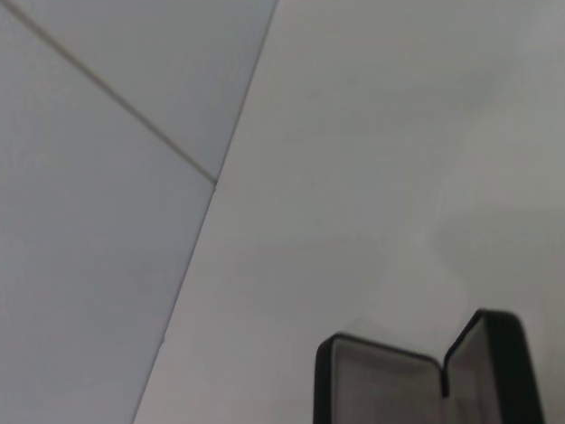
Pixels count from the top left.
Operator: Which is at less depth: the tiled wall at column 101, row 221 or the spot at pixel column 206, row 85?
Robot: The tiled wall at column 101, row 221
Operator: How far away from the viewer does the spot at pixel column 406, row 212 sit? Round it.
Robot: 33 centimeters
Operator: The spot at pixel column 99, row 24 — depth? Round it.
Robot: 35 centimeters
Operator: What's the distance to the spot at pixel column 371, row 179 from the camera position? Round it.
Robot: 36 centimeters
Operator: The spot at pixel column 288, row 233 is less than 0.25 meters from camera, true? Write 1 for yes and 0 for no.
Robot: 0
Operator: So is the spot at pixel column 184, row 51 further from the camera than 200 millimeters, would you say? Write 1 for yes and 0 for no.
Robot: 1
